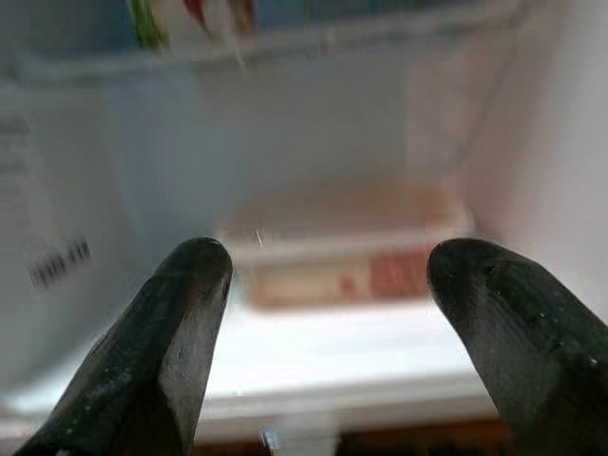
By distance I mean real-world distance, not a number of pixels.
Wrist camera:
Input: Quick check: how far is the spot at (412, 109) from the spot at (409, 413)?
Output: 23.5 cm.
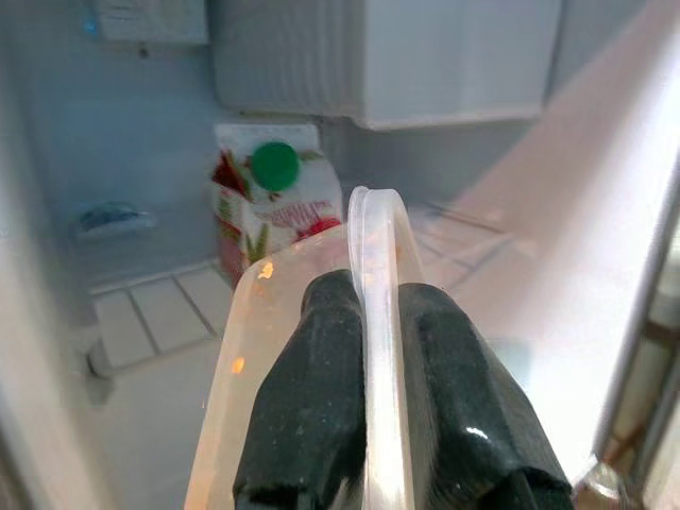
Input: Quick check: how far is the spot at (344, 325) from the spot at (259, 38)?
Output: 29.4 cm.
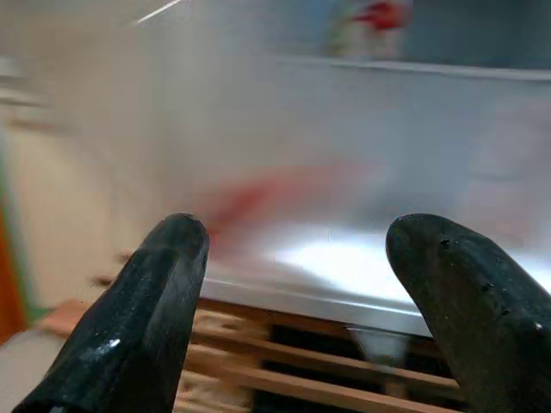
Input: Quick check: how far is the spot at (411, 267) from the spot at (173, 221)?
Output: 6.3 cm.
